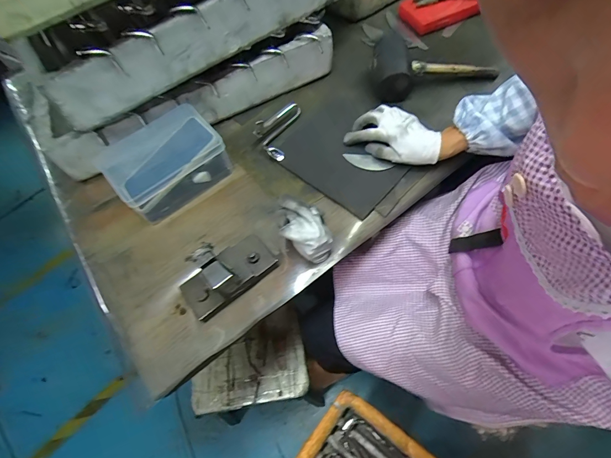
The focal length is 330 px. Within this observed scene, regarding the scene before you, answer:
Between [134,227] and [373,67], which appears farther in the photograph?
[373,67]

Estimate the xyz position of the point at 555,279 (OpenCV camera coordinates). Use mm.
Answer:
(196, 40, 257)

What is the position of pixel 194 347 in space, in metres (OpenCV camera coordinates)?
(-0.147, 0.157, 0.434)

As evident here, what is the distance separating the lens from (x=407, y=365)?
50.5 cm

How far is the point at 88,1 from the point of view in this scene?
0.367 metres

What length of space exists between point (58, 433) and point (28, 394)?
20.2 centimetres

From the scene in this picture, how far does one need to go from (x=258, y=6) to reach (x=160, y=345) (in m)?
0.517

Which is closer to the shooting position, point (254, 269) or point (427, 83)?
point (254, 269)

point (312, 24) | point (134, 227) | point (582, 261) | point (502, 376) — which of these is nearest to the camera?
point (582, 261)

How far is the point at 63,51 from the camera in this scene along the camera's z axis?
0.489 metres

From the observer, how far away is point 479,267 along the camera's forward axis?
464mm

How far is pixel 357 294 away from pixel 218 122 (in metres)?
0.429

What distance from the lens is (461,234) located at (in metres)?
0.470

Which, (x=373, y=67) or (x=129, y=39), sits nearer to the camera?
(x=129, y=39)

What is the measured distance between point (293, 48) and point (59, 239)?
1336 millimetres

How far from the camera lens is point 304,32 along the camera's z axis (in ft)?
1.975

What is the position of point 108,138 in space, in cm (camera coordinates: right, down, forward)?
(-33.1, -15.3, 55.1)

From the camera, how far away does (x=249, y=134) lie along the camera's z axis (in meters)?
0.626

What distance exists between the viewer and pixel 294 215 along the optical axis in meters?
0.450

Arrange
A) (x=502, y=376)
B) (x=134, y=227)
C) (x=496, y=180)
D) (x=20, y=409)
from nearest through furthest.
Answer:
(x=502, y=376), (x=496, y=180), (x=134, y=227), (x=20, y=409)

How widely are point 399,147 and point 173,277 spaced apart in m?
0.402

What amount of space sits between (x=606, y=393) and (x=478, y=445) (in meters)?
0.800

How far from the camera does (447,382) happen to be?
1.552ft
